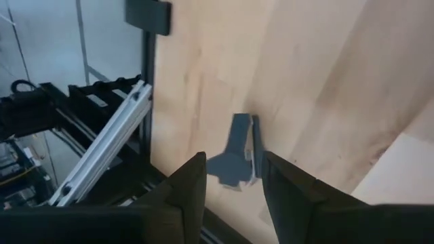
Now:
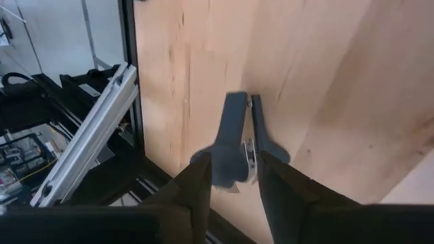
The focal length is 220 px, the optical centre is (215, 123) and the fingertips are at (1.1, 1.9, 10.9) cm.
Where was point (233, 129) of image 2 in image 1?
[241, 141]
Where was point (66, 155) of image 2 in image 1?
[85, 159]
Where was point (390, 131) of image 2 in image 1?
[351, 147]
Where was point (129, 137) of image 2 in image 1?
[135, 146]
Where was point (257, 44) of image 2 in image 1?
[258, 79]
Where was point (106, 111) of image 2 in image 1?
[124, 122]
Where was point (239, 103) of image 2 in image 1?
[244, 122]
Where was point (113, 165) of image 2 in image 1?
[121, 170]
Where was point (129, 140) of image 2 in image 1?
[135, 148]
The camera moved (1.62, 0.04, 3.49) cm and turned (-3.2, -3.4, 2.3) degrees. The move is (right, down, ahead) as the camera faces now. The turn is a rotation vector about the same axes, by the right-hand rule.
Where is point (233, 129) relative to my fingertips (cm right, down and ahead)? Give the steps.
Match in image 1: (241, 141)
Lens distortion: small
Without the rotation = (241, 141) rotated by (3.2, 3.4, -2.3) degrees = (255, 127)
Parallax in x = 255 - 233 = 22 px
Pixels from centre = 255 - 215 = 40 px
Depth = (focal length × move right - pixels from centre × move ahead) / parallax = (220 × 1.62 - 40 × 3.49) / 22 = (356.4 - 139.6) / 22 = 216.8 / 22 = 9.9 cm
Right of the camera = (x - centre x) × depth / focal length = (233 - 215) × 9.9 / 220 = 0.8 cm
Down from the camera = (y - centre y) × depth / focal length = (129 - 123) × 9.9 / 220 = 0.3 cm
Offset = (right, down, depth) - fingertips = (0.8, 0.3, 9.9) - (1.1, 1.9, 10.9) = (-0.3, -1.6, -1.0) cm
If I closed now, would that point be between the fingertips? no
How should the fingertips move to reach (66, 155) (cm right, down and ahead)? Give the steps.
Match in image 1: (85, 159)
Lens distortion: small
Without the rotation = (85, 159) rotated by (3.2, 3.4, -2.3) degrees = (104, 150)
Parallax in x = 104 - 66 = 38 px
Pixels from centre = 104 - 215 = -111 px
Depth = (focal length × move right - pixels from centre × move ahead) / parallax = (220 × 1.62 - (-111) × 3.49) / 38 = (356.4 - (-387.39)) / 38 = 743.79 / 38 = 19.6 cm
Right of the camera = (x - centre x) × depth / focal length = (66 - 215) × 19.6 / 220 = -13.3 cm
Down from the camera = (y - centre y) × depth / focal length = (155 - 123) × 19.6 / 220 = 2.9 cm
Offset = (right, down, depth) - fingertips = (-13.3, 2.9, 19.6) - (1.1, 1.9, 10.9) = (-14.4, 1.0, 8.7) cm
If I closed now, would that point be between the fingertips? no
